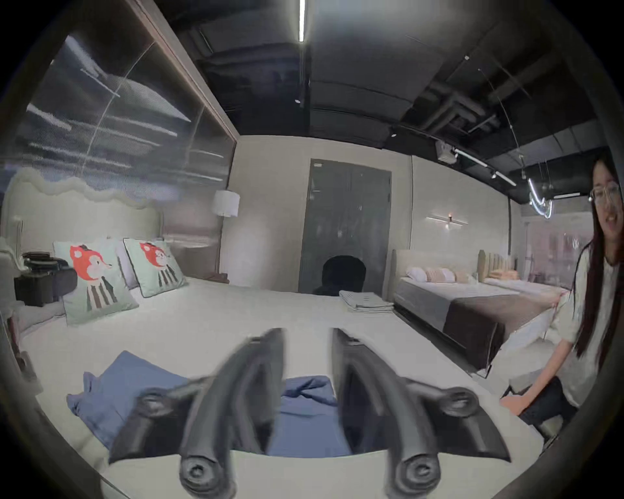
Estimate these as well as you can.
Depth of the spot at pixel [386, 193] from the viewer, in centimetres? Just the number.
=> 295.9
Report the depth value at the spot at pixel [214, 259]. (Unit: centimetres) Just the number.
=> 266.8
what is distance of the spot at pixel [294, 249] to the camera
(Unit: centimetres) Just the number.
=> 293.6
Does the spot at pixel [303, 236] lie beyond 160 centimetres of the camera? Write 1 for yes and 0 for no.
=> 1
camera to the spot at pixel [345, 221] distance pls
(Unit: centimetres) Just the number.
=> 296.0
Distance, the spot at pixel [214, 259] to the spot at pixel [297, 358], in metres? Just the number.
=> 2.609
